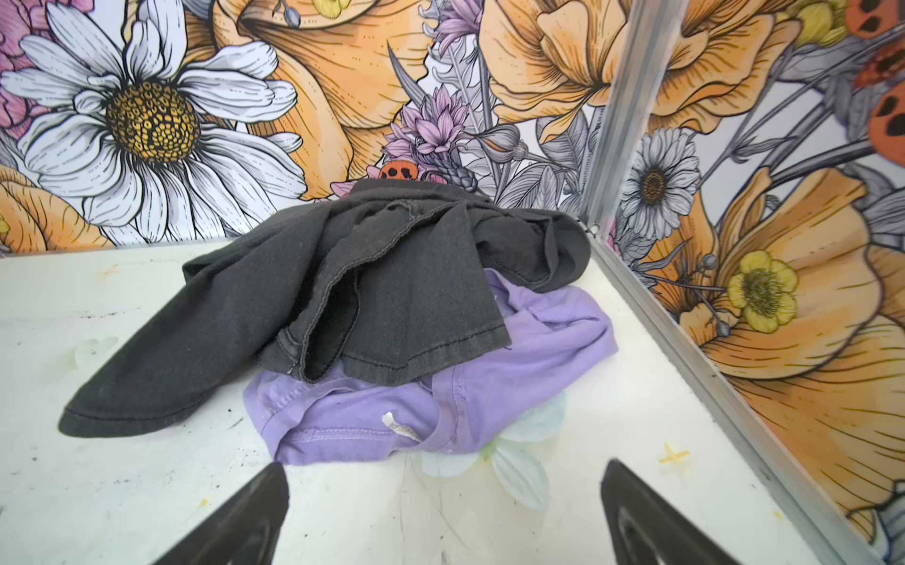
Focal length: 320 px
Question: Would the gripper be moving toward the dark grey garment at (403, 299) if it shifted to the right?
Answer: No.

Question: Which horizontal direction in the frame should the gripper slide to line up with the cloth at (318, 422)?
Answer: left

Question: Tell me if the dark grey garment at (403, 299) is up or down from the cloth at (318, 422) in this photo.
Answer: up

